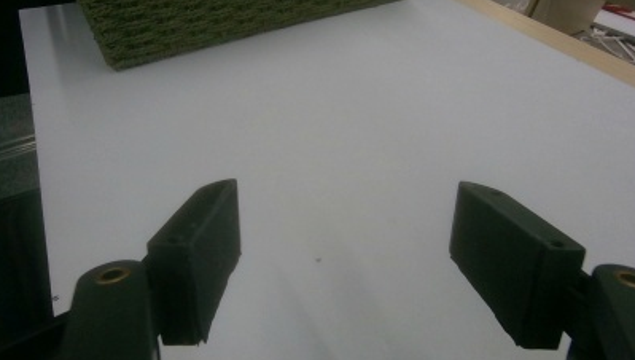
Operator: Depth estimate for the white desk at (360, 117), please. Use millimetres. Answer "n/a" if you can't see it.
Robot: 297
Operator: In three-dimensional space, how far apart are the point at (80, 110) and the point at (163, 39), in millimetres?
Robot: 103
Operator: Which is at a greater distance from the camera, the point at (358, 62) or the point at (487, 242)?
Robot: point at (358, 62)
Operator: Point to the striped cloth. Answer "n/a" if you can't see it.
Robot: n/a
